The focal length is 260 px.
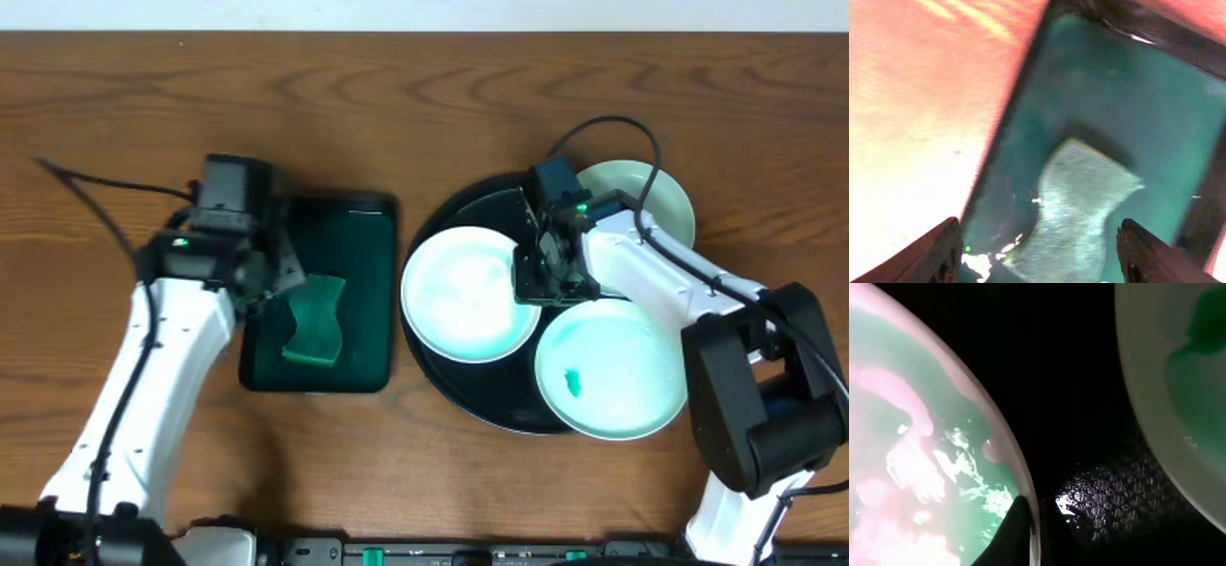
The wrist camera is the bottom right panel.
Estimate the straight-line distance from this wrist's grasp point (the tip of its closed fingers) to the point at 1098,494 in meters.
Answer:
0.028

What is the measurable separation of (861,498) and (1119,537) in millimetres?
113

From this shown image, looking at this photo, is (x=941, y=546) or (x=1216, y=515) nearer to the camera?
(x=1216, y=515)

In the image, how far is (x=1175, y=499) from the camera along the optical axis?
97 mm

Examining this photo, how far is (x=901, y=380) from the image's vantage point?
89 millimetres

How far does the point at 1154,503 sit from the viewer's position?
98 mm

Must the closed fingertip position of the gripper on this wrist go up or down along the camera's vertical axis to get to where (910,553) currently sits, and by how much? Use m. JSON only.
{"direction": "down", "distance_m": 0.025}

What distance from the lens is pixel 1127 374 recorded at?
77 mm

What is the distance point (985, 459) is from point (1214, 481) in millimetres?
78

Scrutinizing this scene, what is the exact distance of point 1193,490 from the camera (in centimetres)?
8.3

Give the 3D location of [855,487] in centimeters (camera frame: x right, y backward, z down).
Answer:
(-8.0, -10.9, 2.8)

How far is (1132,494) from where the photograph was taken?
0.320 ft

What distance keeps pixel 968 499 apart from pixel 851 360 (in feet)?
0.222

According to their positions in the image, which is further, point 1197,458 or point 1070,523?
point 1070,523

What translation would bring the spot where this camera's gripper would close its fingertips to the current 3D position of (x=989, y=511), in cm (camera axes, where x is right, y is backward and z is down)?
(-1.6, -0.8, 0.1)

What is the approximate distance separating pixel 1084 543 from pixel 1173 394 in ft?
0.231

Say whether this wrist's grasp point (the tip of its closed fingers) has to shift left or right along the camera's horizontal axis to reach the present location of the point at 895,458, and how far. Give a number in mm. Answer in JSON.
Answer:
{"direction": "left", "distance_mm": 54}

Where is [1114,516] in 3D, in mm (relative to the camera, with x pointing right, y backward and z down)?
(30, -102, 37)

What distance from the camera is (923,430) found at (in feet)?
0.313

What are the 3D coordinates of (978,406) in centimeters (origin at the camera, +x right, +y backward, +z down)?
(-2.0, -8.9, -0.6)

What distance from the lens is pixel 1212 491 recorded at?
0.084 m

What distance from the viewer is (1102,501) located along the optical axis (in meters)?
0.100

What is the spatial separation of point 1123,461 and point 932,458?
7.3 cm

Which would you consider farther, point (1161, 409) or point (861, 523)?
point (861, 523)

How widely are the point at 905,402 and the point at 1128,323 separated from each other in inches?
3.14
